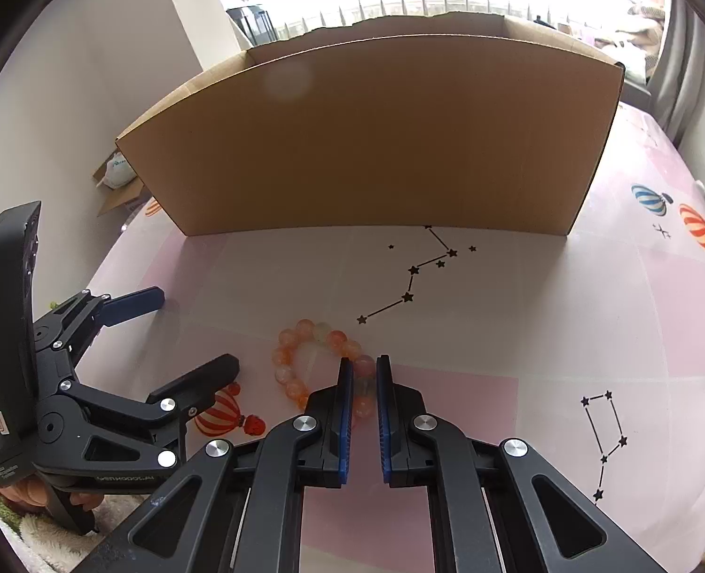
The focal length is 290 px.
Prompt: Find the real distance, not the image one, between the spot at (x=346, y=433) and the spot at (x=288, y=57). (Unit: cm)
Response: I'd say 16.6 centimetres.

Prompt: What distance is the spot at (x=346, y=433) from the camera at? (Unit: cm)
Response: 7.4 centimetres.

Prompt: Could you tell me how far apart the spot at (x=240, y=172) and the spot at (x=293, y=360) really are? (Unit: cm)
Response: It's about 13.6 centimetres.

Prompt: Depth estimate for the spot at (x=200, y=98), please. (Unit: cm)
Response: I'd say 13.4 centimetres.

